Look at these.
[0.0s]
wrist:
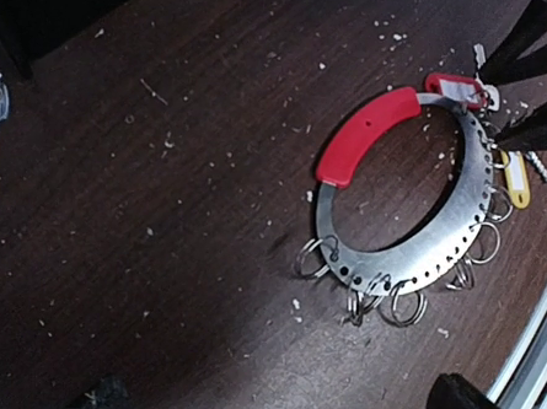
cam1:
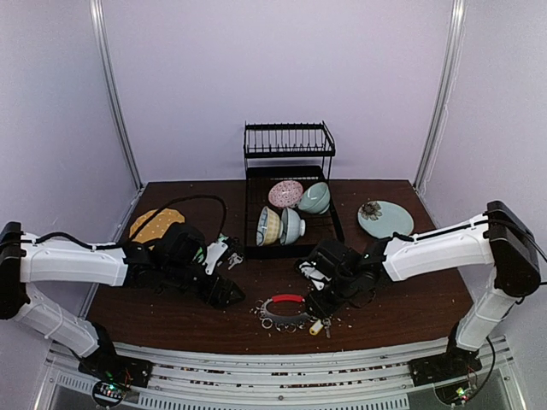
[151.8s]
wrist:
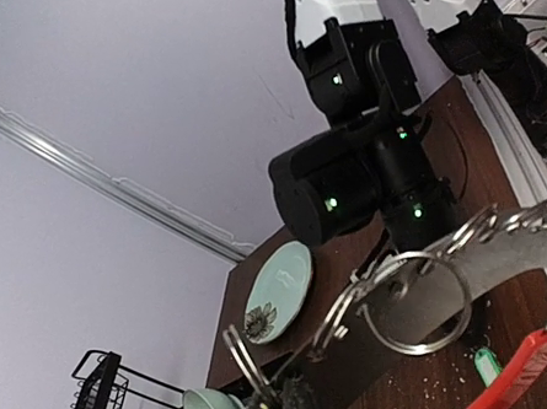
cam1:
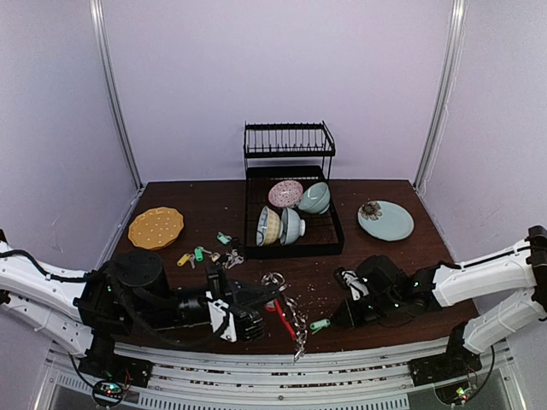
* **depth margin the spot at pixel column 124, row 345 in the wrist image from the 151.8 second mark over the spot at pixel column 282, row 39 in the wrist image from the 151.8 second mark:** 0.110 m
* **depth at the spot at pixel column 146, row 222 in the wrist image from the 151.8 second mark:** 0.965 m
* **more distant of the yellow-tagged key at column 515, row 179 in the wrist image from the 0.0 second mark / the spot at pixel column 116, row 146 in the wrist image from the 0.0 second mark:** the yellow-tagged key at column 515, row 179 in the wrist image from the 0.0 second mark
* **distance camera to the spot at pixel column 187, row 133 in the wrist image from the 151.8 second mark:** 0.819 m
